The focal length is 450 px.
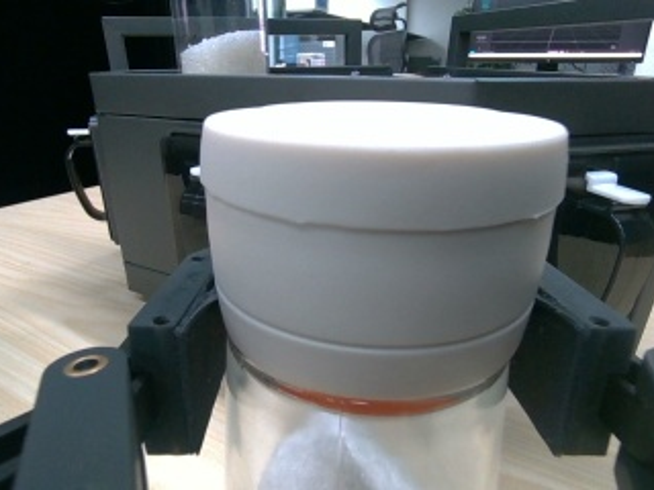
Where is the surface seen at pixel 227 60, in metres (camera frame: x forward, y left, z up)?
(0.252, 0.057, 0.106)

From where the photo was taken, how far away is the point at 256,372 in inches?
2.62

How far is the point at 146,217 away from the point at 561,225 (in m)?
0.22

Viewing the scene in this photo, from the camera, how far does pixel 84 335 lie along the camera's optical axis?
249mm

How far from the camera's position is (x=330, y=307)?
0.176 feet

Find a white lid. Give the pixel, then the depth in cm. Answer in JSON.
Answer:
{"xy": [387, 223], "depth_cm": 4.8}

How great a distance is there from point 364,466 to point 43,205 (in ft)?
1.73

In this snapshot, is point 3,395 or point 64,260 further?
point 64,260

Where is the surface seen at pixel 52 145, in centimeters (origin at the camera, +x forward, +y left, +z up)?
(129.7, 81.5, 29.4)

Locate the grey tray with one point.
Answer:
[399, 96]

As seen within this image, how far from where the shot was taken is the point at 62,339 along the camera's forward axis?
0.24m

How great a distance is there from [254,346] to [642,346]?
28.5 cm

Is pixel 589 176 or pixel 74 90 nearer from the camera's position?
pixel 589 176

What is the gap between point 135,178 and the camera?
0.25m

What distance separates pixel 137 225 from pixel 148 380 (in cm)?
21.6

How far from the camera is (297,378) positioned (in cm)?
6.1

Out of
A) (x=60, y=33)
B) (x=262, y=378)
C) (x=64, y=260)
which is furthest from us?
(x=60, y=33)

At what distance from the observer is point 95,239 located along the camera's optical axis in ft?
1.28

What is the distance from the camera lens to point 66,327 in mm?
256
